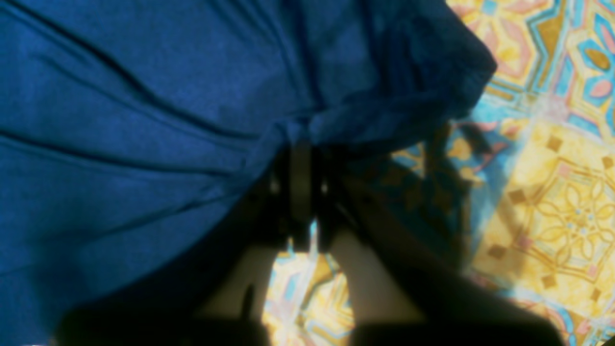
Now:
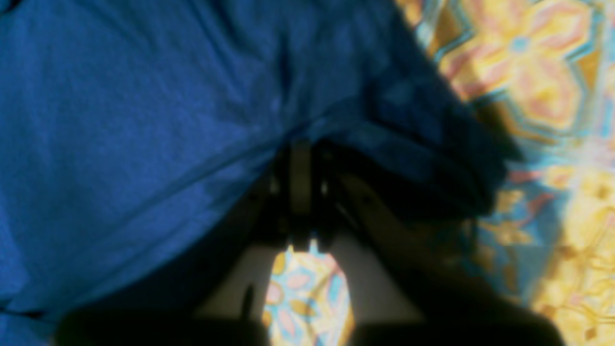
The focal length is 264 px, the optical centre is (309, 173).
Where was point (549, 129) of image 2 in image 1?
[507, 86]
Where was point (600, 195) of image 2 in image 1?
[552, 146]
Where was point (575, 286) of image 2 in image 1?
[524, 229]
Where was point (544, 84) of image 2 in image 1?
[507, 44]
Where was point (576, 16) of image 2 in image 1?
out of view
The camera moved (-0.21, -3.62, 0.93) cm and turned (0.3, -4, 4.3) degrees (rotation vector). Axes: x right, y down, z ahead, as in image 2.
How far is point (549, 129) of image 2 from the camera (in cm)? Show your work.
Match in image 1: (507, 86)
Lens distortion: small
Without the rotation = (507, 86) rotated by (-0.3, 4, -4.3) degrees = (529, 67)
Parallax in y = 67 − 129 = -62 px
Pixels from centre = 67 − 173 = -106 px
Depth = (focal length × move down − pixels from centre × move ahead) / parallax = (264 × (-3.62) − (-106) × 0.93) / (-62) = (-955.68 − (-98.58)) / (-62) = -857.1 / (-62) = 13.8 cm
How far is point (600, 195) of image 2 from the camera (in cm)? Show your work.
Match in image 1: (552, 146)
Lens distortion: too large to triangulate
Depth by eye ≈ 13.0 cm
